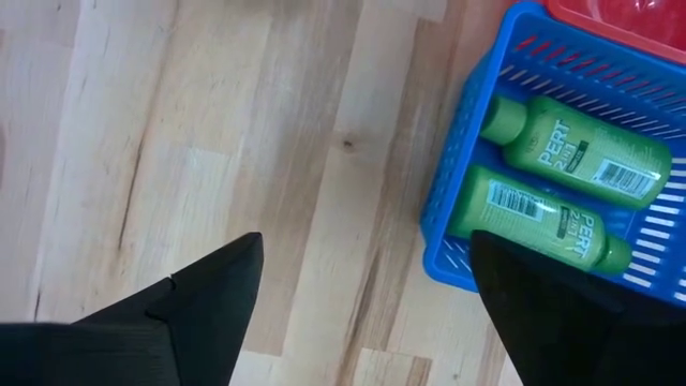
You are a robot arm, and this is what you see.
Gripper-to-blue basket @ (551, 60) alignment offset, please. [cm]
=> 8.4 centimeters right, then 5.6 centimeters up.
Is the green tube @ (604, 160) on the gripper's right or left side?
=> Right.
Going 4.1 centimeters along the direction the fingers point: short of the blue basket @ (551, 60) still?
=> Yes.
